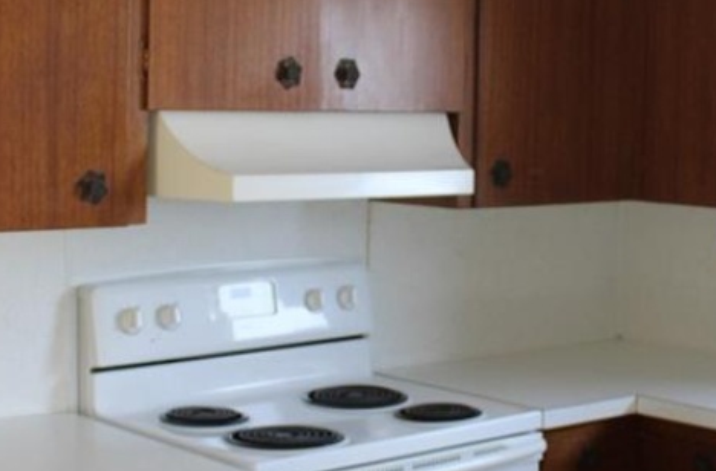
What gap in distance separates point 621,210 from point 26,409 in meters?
1.72

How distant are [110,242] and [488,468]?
34.4 inches

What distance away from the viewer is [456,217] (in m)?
3.89

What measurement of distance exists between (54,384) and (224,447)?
1.44ft

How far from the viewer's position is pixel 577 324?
4181mm

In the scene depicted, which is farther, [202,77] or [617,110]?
[617,110]

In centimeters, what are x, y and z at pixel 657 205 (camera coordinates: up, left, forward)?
(8, -77, 421)

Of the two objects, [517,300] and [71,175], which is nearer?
[71,175]

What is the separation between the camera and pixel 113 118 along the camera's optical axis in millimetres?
2965

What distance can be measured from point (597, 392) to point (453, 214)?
583mm

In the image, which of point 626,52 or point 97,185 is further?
point 626,52

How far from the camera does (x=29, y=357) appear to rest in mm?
3224

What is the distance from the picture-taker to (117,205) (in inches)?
118

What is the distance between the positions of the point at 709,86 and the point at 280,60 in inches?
41.8

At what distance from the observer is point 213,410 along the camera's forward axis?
328 centimetres

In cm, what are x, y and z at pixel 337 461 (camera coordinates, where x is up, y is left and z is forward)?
(-41, 4, 301)

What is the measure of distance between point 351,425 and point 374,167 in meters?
0.50

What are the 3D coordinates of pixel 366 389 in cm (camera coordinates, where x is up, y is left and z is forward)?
(-33, -2, 351)

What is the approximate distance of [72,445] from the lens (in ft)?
9.83

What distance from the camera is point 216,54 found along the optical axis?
3058mm

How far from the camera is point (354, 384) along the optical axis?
3599mm
